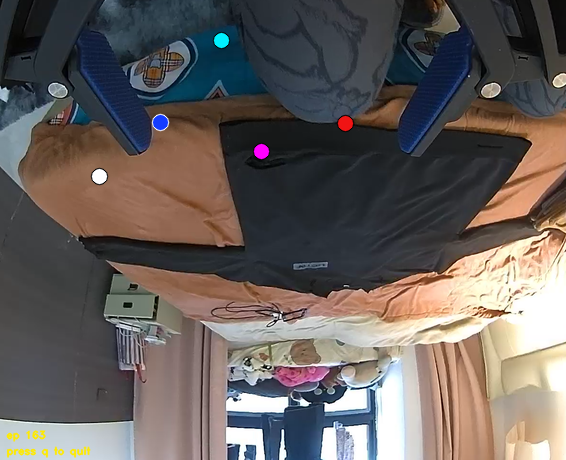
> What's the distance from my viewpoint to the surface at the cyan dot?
47.0 centimetres
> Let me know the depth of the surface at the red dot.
36.0 centimetres
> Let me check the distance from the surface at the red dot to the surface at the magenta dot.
11.7 centimetres
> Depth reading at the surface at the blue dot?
37.7 centimetres
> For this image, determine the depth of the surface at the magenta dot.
39.5 centimetres
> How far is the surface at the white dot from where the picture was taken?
42.7 centimetres
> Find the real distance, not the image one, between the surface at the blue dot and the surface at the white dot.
15.3 centimetres
